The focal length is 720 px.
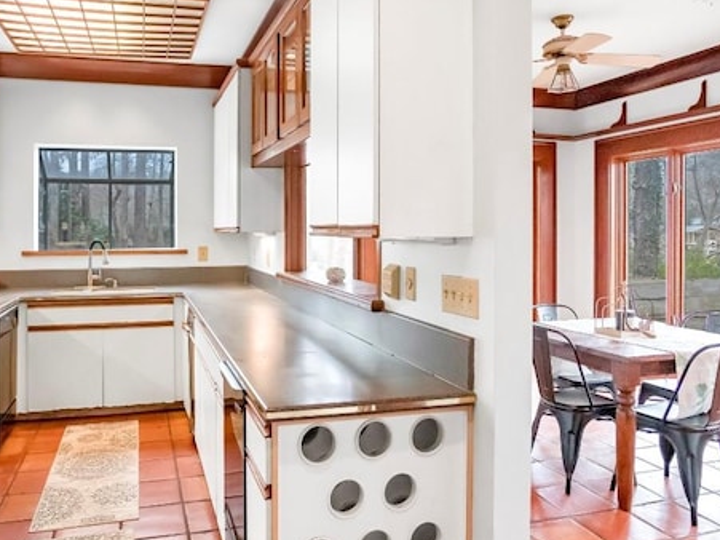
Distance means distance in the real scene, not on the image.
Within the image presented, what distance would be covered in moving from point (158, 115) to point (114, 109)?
33cm

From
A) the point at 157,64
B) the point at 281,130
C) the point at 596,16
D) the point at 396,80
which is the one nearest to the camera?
the point at 396,80

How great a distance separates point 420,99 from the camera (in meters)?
2.04

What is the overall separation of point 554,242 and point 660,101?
5.40ft

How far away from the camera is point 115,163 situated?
6.03 m

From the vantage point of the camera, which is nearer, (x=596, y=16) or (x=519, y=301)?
(x=519, y=301)

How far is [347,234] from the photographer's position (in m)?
2.26

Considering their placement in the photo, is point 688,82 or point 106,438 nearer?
point 106,438

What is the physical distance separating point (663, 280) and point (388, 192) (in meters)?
4.80

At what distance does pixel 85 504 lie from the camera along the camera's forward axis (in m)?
3.43

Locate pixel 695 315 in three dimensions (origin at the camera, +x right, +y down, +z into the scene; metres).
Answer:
(2.19, 0.30, 4.69)

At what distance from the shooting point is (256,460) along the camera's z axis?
79.5 inches

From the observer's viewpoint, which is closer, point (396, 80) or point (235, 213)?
point (396, 80)

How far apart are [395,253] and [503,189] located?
721mm

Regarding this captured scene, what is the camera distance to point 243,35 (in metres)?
4.73

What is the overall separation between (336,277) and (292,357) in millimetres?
1128

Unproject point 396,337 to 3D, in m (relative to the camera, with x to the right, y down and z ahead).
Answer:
(0.13, 0.25, 2.61)

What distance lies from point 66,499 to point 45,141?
3035mm

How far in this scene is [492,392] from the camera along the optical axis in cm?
201

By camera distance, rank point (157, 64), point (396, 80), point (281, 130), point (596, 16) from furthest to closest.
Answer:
1. point (157, 64)
2. point (596, 16)
3. point (281, 130)
4. point (396, 80)

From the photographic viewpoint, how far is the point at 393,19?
2006 mm

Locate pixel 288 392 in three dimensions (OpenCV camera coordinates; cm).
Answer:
(-20, 35, 204)

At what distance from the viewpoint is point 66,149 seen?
5.65 m
